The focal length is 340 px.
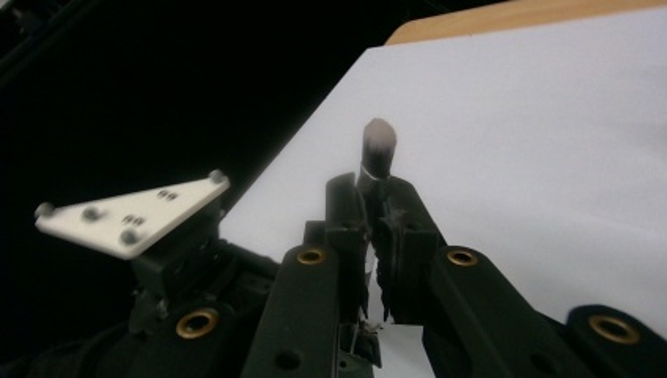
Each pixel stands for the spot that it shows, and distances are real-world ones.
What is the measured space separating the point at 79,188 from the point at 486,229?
2.485ft

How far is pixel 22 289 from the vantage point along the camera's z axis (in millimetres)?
653

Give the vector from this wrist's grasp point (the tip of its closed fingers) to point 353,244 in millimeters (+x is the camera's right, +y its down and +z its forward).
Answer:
(-4, 6, -34)

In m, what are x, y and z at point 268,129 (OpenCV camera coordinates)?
(-0.187, -0.170, 0.991)

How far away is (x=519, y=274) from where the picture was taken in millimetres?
233

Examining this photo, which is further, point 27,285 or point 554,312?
point 27,285

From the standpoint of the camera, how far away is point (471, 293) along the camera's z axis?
0.060m

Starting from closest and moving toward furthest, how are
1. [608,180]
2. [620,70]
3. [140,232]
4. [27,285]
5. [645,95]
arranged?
1. [140,232]
2. [608,180]
3. [645,95]
4. [620,70]
5. [27,285]

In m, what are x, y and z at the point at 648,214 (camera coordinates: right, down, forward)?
(0.198, 0.017, 0.213)

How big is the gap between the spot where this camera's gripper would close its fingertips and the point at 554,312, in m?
0.174

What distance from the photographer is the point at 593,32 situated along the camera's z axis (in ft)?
1.086

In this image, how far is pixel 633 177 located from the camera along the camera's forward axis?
231 mm

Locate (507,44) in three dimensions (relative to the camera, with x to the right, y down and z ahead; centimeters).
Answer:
(20.2, -16.6, 39.3)

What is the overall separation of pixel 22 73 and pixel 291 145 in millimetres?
516

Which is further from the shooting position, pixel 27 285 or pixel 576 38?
pixel 27 285

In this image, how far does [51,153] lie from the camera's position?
647 millimetres

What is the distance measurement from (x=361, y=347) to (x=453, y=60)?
0.391 metres

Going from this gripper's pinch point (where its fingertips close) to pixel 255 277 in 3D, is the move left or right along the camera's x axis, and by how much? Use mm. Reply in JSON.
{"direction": "left", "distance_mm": 54}

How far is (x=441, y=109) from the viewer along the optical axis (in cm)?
38.9

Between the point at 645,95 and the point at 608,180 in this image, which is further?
the point at 645,95

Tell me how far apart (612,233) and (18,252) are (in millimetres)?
881

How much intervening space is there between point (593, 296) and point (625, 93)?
0.576 ft

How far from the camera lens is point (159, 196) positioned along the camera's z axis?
0.169 m

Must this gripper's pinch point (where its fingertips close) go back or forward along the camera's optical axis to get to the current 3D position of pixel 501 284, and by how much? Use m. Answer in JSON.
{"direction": "back", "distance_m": 0.050}

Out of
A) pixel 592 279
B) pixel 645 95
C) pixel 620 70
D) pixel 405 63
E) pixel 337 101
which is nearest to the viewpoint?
pixel 592 279

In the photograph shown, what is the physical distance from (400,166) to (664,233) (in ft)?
0.699

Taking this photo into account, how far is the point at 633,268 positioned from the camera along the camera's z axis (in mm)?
200
